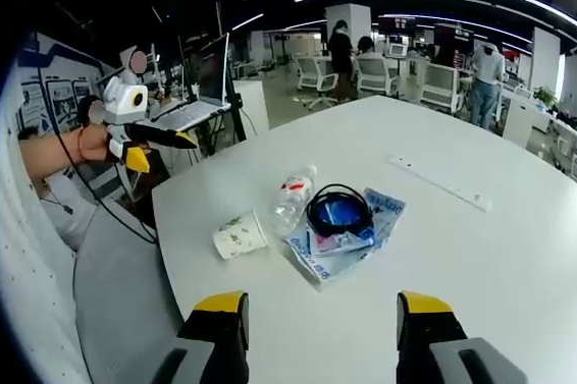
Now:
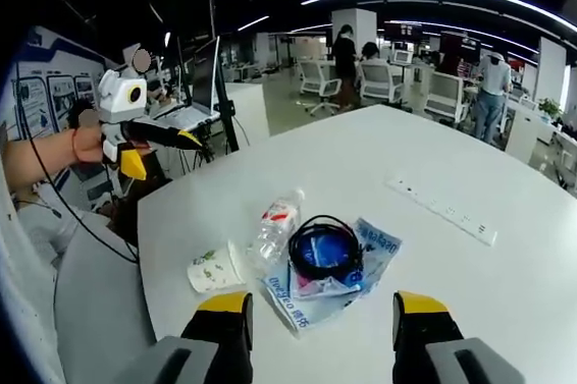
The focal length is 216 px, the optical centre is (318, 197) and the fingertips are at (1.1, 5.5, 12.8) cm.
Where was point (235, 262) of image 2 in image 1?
[260, 226]
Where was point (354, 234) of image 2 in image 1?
[363, 199]
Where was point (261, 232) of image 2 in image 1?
[282, 200]
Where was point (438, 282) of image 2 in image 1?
[440, 248]
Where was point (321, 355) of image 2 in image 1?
[342, 305]
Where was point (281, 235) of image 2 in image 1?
[300, 202]
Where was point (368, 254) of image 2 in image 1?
[377, 215]
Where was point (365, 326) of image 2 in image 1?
[377, 281]
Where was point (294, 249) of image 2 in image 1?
[311, 212]
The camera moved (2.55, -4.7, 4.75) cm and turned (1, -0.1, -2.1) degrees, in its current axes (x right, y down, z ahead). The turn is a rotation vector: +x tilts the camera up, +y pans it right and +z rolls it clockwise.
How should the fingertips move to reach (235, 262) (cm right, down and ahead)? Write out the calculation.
Same point in image 1: (260, 226)
Lens distortion: too large to triangulate
Depth by eye ≈ 29.8 cm
Right of the camera ≈ -12.5 cm
Down from the camera ≈ 9.8 cm
Offset = (right, down, depth) − fingertips = (-12.5, 9.8, 29.8) − (1.1, 5.5, 12.8) = (-13.6, 4.3, 17.0) cm
Between the fingers? no
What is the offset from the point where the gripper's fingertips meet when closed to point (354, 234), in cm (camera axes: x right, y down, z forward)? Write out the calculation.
Same point in image 1: (363, 199)
Lens distortion: small
Corrected for the turn = (363, 199) rotated by (-1, 0.1, 2.1) degrees = (363, 204)
Shift in y = 204 − 234 = -30 px
Pixels from centre = 204 − 197 = 7 px
Depth = (focal length × move down − pixels from centre × move ahead) / shift = (216 × (-4.7) − 7 × 4.75) / (-30) = (-1015.2 − 33.25) / (-30) = -1048.45 / (-30) = 34.9 cm
Right of the camera ≈ 5.9 cm
Down from the camera ≈ 6.2 cm
Offset = (right, down, depth) − fingertips = (5.9, 6.2, 34.9) − (1.1, 5.5, 12.8) = (4.8, 0.7, 22.1) cm
Between the fingers? no
